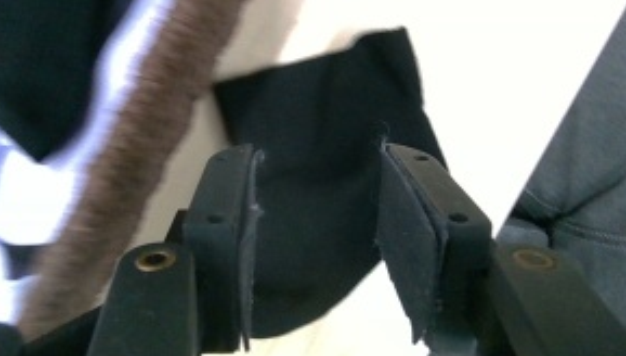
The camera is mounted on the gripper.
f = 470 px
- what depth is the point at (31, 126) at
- 0.157 meters
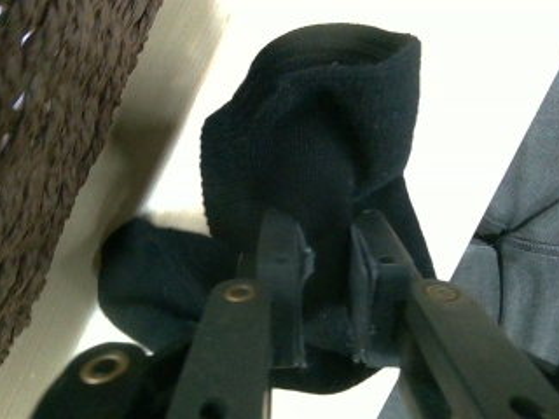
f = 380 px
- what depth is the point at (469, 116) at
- 0.183 meters
